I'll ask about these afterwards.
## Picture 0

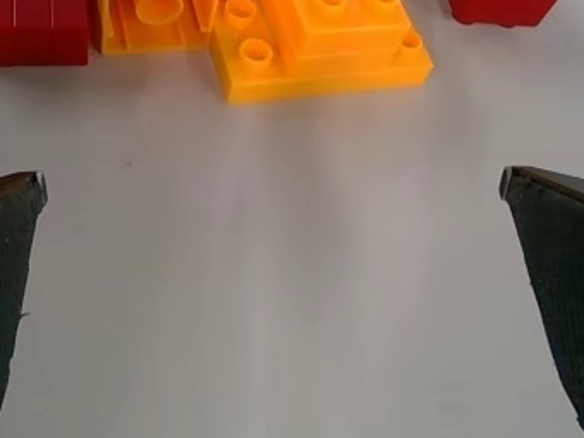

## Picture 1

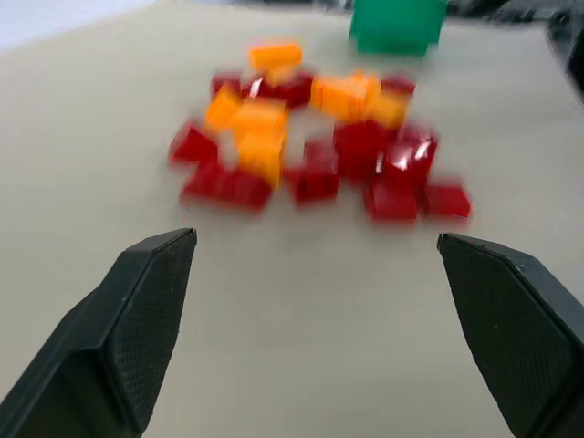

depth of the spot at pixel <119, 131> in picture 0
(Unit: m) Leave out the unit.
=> 0.17
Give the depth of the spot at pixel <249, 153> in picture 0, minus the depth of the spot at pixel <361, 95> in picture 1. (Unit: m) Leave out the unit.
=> -0.11
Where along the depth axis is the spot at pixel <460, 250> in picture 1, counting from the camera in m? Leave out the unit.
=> 0.09
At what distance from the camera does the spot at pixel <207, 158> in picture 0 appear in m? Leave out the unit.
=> 0.18
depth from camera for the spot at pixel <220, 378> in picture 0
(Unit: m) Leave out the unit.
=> 0.15
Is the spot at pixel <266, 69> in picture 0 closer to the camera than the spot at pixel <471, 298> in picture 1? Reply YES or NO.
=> NO
